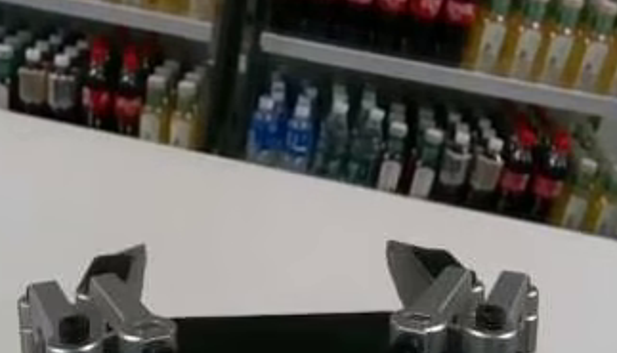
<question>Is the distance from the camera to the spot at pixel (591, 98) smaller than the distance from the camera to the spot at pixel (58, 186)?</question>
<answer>no</answer>
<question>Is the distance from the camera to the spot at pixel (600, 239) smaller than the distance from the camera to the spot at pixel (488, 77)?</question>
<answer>yes</answer>
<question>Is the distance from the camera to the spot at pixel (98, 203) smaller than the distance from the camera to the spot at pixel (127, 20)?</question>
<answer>yes</answer>
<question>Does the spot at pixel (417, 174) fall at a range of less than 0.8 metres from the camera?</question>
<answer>no</answer>
